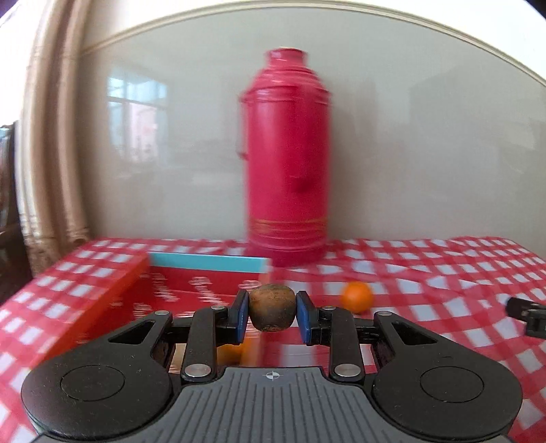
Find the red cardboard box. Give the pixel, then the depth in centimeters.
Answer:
[191,289], 32.6 centimeters

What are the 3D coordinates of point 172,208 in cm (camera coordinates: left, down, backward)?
(23.1, -6.2, -54.8)

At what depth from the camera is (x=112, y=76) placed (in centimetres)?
44.9

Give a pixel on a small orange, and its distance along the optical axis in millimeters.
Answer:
[357, 296], 279 millimeters

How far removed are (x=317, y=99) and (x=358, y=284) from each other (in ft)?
0.864

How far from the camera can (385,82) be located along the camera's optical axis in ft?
1.404

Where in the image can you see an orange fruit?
(232, 353)

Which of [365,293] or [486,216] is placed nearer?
[365,293]

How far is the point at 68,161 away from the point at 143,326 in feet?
2.052

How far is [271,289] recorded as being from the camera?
13.3 centimetres

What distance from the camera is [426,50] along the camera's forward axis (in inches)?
15.13

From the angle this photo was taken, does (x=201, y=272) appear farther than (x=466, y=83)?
No

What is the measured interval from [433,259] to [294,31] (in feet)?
1.771

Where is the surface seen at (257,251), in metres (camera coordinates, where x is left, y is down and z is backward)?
(0.026, 0.027, -0.416)

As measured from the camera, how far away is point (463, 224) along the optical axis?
50.7cm

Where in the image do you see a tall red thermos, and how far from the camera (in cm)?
[288, 190], 36.6 cm

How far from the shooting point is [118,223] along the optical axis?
22.45 inches

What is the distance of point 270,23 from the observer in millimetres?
401

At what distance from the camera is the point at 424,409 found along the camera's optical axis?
40 millimetres

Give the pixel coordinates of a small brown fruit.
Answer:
(271, 306)

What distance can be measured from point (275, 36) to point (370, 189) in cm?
38.9

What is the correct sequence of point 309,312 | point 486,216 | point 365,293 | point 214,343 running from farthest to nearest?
point 486,216, point 365,293, point 309,312, point 214,343
